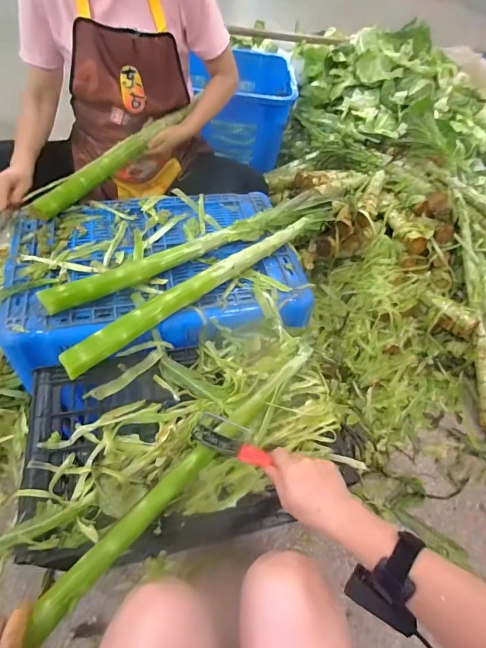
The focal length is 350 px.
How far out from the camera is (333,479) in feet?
1.403

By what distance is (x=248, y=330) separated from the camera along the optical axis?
0.673 m

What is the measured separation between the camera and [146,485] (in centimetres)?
48.1

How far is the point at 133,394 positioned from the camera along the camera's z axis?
589 mm

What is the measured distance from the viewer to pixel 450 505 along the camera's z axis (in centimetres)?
84.3

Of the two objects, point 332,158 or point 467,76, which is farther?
point 467,76

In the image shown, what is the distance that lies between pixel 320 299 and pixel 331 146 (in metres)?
0.718

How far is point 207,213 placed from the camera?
2.800 feet

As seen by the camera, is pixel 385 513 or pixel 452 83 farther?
pixel 452 83

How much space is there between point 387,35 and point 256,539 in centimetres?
205.4

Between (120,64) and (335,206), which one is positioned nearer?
(120,64)

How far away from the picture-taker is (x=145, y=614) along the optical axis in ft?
1.122

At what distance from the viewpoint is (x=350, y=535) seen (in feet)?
1.207

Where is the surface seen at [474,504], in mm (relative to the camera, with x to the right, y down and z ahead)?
(557, 436, 846)

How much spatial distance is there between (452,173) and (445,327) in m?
0.490

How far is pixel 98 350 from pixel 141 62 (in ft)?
2.279

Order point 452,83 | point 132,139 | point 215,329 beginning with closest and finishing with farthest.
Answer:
point 215,329, point 132,139, point 452,83

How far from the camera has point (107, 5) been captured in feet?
2.578

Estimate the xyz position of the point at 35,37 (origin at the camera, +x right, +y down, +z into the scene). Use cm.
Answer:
(-46.2, -63.6, 81.1)

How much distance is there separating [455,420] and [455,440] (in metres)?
0.061

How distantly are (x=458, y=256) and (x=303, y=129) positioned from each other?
855mm

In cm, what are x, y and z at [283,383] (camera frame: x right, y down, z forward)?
(6.5, 9.8, 58.1)

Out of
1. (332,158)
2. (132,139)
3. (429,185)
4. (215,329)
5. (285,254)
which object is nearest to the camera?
(215,329)
